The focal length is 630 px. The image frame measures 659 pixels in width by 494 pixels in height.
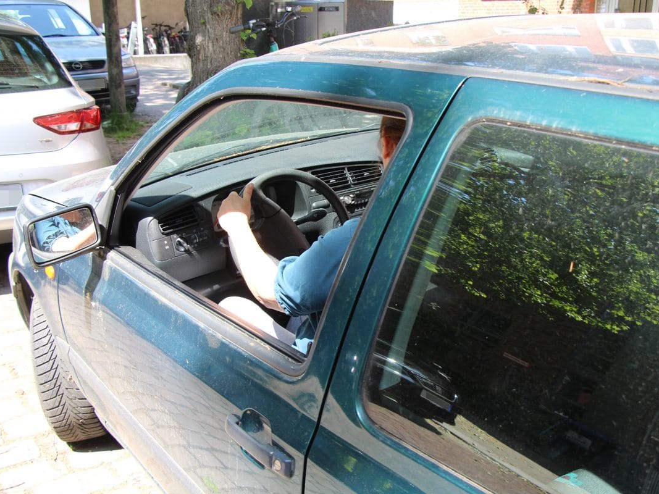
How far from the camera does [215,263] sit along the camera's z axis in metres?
2.53

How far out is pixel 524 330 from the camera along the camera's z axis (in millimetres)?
1087

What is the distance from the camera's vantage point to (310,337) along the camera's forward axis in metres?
1.69

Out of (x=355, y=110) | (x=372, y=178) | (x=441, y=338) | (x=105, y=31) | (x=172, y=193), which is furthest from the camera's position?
(x=105, y=31)

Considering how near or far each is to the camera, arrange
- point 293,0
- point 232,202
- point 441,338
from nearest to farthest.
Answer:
point 441,338, point 232,202, point 293,0

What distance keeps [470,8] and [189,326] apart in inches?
567

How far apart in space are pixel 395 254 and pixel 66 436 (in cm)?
228

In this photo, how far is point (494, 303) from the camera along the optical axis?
3.68 feet

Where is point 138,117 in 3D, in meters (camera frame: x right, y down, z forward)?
(-2.98, -2.02, 9.91)

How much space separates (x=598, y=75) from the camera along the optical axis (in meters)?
1.08

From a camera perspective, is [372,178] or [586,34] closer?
[586,34]

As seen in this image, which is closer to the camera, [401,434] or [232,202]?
[401,434]

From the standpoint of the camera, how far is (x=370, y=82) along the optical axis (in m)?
1.35

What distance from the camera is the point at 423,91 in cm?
124

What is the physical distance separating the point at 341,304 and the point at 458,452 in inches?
14.3

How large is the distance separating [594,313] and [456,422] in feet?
1.04

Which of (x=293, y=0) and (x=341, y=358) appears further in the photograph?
(x=293, y=0)

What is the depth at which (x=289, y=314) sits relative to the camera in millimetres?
1675

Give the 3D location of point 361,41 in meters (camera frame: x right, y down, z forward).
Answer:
(0.09, -0.56, 1.71)

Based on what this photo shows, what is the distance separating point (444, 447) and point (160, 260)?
4.78 feet

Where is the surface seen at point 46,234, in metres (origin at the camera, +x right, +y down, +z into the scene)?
(-1.05, -0.04, 2.36)

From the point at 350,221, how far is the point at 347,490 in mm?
705

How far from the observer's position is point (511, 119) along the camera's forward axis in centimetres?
109
